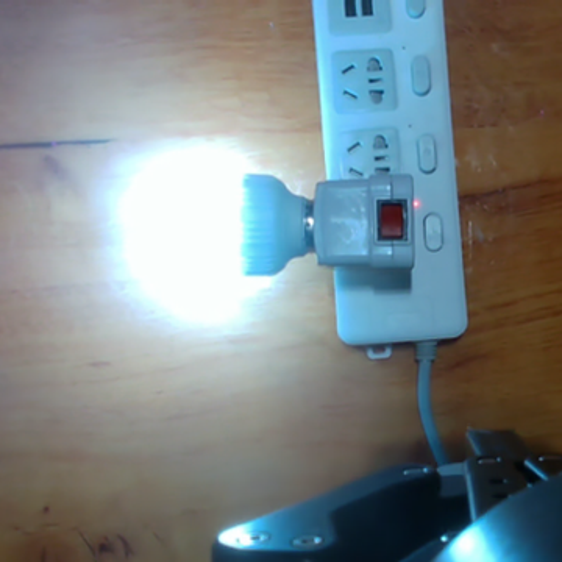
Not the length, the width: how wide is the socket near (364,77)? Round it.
Around 3 centimetres.
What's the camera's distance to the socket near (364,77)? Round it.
Around 38 centimetres.
